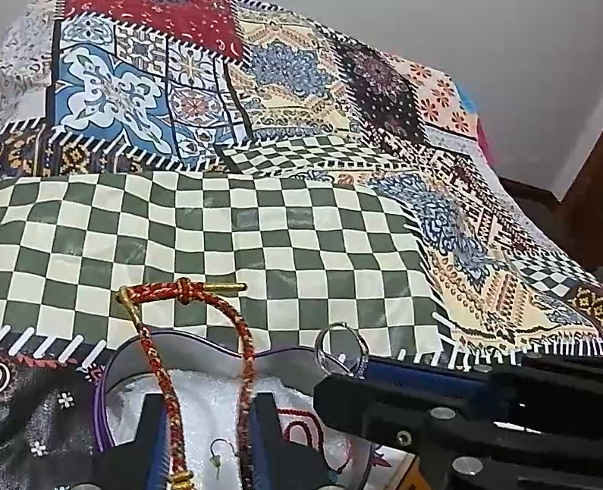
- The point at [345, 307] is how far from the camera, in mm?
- Its depth is about 225 mm.
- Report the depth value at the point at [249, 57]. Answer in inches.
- 22.9 in from the camera.
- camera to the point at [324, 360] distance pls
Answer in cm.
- It's 18.0 cm away.
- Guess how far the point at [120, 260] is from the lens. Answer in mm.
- Looks like 202 mm.
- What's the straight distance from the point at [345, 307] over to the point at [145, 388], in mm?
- I'd say 106 mm.
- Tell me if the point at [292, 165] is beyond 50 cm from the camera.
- no
